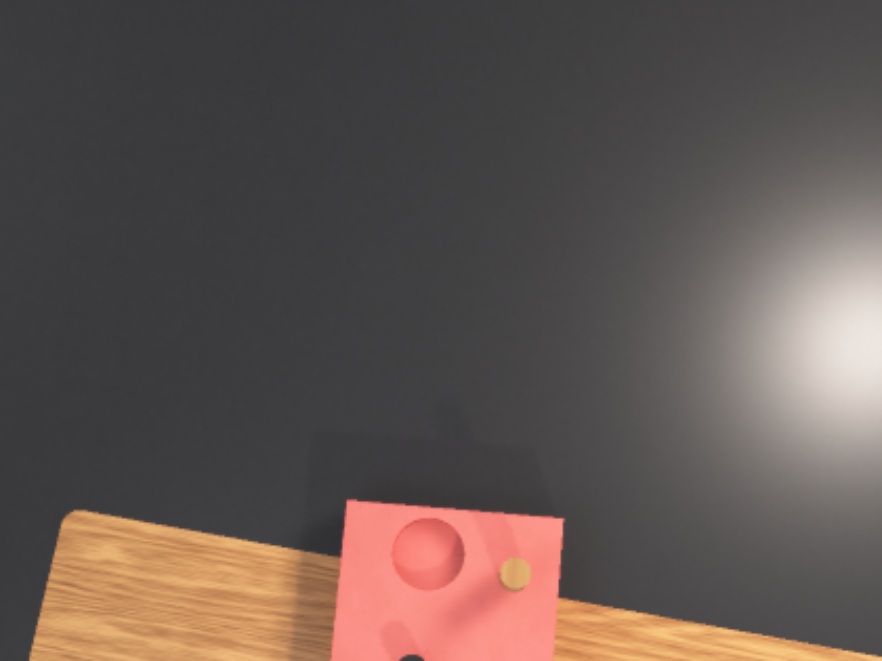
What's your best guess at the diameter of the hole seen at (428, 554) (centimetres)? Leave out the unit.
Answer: 4.4
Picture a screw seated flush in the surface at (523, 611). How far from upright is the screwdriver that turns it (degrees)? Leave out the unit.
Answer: 0
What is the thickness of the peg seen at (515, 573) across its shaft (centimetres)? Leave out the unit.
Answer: 1.8
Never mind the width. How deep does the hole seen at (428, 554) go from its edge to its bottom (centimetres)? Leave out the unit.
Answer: 1.2
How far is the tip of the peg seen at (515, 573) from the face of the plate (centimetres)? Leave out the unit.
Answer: 4.8
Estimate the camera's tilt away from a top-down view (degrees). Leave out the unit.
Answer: 14
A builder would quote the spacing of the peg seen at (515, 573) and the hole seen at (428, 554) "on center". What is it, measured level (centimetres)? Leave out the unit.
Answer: 5.3
